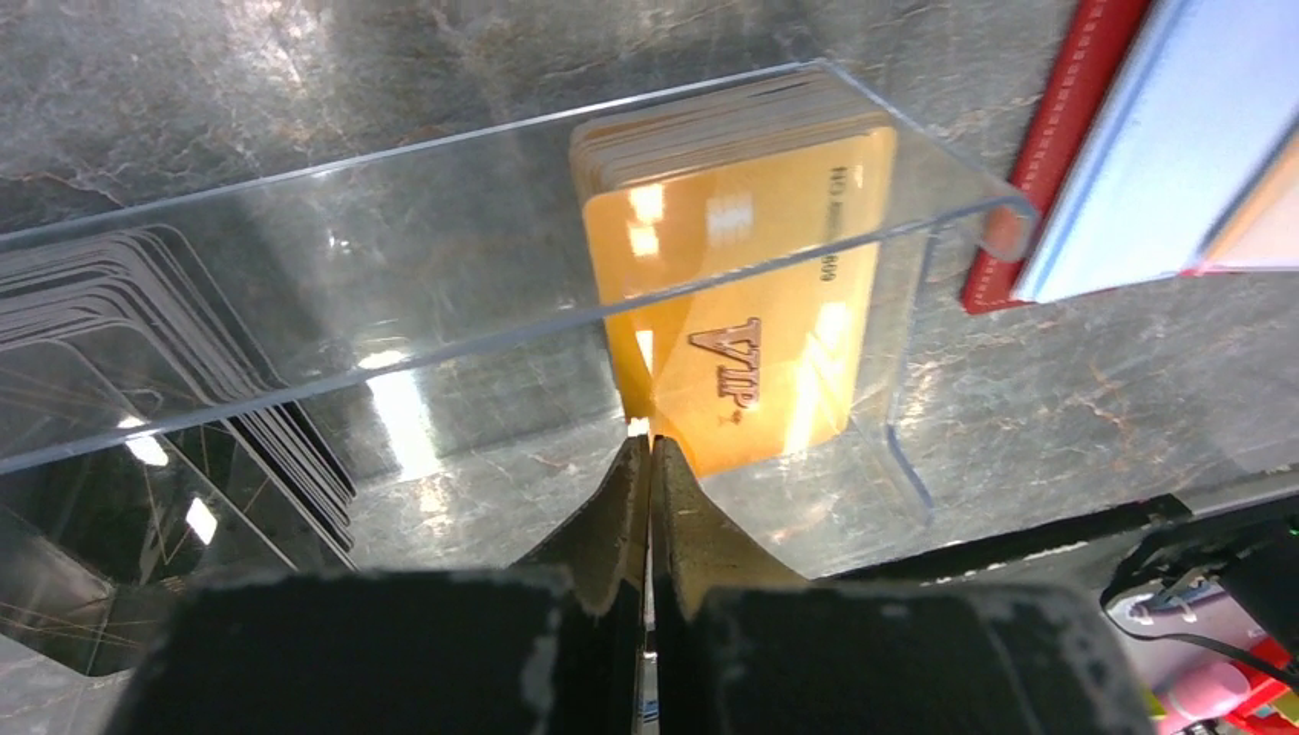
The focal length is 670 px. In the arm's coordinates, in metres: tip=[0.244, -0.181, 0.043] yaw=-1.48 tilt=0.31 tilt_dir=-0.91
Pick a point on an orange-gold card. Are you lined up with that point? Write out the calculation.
Orange-gold card: at (737, 356)
Spot straight below the gripper: (615, 351)
Offset right in the picture ≈ 0.021 m
Offset up in the picture ≈ 0.020 m
Picture right, in the arm's axes = (cos(yaw), sin(yaw)) = (cos(-1.48), sin(-1.48)) = (0.091, -0.996)
Picture up, in the arm's axes = (-sin(yaw), cos(yaw)) = (0.996, 0.091)
Move = offset right × picture right + offset up × picture up = 0.021 × (0.091, -0.996) + 0.020 × (0.996, 0.091) = (0.022, -0.019) m
Goal = tip + move = (0.244, -0.181) + (0.022, -0.019) = (0.266, -0.200) m
Distance to move = √(0.022² + (-0.019)²) = 0.029 m
Lined up (within 0.02 m)? 0.029 ≥ 0.02, so no
